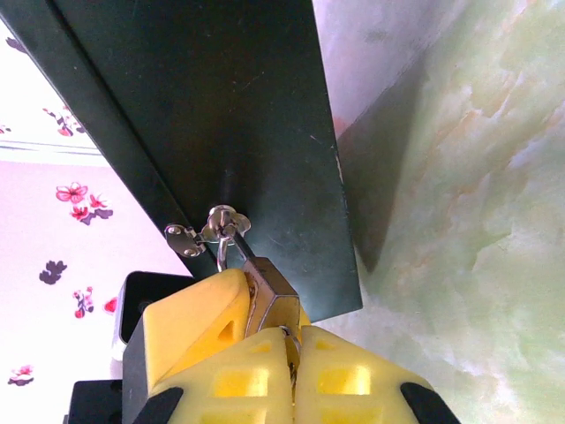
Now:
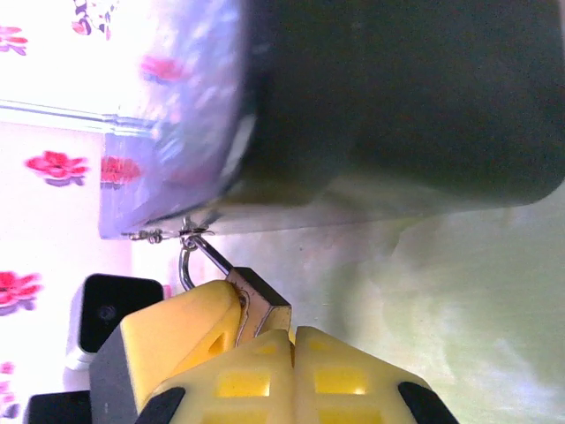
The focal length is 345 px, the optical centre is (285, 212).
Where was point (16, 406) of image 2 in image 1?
hidden
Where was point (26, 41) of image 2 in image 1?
hidden
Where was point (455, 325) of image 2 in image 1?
[526, 323]
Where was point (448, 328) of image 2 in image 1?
[520, 325]
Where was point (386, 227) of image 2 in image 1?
[465, 248]
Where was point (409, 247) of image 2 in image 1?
[485, 263]
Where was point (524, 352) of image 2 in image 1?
out of view
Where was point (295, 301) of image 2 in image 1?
[390, 311]
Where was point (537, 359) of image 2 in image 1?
out of view
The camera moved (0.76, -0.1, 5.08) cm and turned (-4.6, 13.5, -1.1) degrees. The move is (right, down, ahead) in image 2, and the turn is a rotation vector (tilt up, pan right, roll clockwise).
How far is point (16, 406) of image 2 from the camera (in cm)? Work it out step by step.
In image 1: hidden, so can't triangulate
Estimated depth ≈ 59.8 cm
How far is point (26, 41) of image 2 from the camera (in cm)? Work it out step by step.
In image 1: hidden, so can't triangulate
Estimated depth ≈ 60.0 cm
